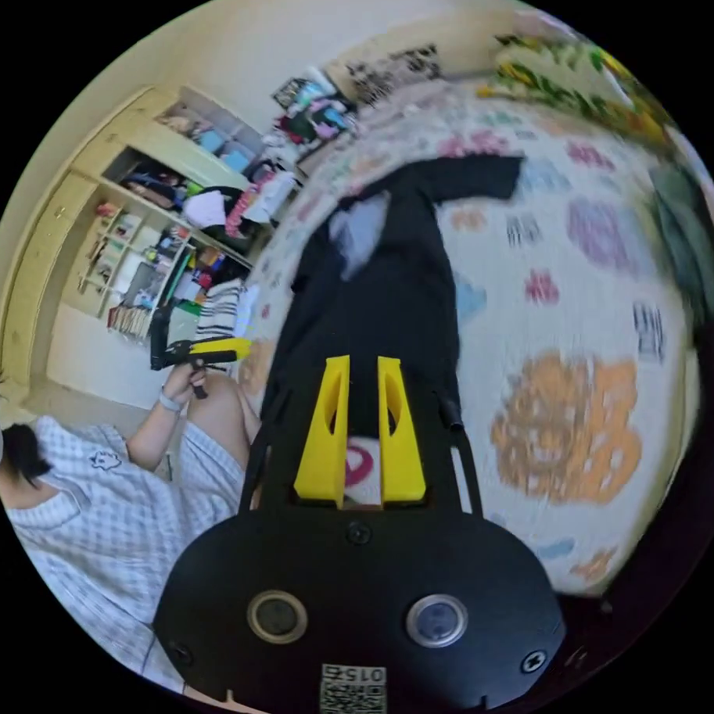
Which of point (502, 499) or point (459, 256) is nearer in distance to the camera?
point (502, 499)

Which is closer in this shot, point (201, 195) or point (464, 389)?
point (464, 389)

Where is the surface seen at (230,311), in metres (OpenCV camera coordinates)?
(-0.517, -0.188, 0.813)

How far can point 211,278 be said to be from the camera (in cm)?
244.8

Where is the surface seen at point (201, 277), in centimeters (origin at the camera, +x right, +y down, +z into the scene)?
(-203.7, -105.8, 239.3)

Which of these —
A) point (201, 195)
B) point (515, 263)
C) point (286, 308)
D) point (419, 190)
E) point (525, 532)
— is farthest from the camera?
point (201, 195)

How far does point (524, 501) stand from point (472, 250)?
40.6 cm

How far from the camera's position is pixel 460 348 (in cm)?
31.4

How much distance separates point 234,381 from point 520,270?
87.0 centimetres

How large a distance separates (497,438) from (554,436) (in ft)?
0.25

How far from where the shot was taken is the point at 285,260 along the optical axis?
0.83 metres

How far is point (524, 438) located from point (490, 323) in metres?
0.17

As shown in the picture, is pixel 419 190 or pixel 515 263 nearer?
pixel 515 263

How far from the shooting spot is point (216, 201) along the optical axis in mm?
1526

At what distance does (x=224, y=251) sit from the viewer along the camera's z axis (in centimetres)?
225.9

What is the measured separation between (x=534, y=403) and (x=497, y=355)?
0.09m

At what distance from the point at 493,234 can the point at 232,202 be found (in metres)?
2.32

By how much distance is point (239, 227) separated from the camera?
149.4 cm

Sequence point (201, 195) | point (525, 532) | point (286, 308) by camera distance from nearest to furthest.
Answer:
1. point (525, 532)
2. point (286, 308)
3. point (201, 195)

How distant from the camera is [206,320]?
0.89 metres

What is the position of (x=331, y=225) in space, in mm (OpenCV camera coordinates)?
(-88, -439, 668)

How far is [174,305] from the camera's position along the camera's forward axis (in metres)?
2.10

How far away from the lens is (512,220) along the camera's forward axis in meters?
0.31
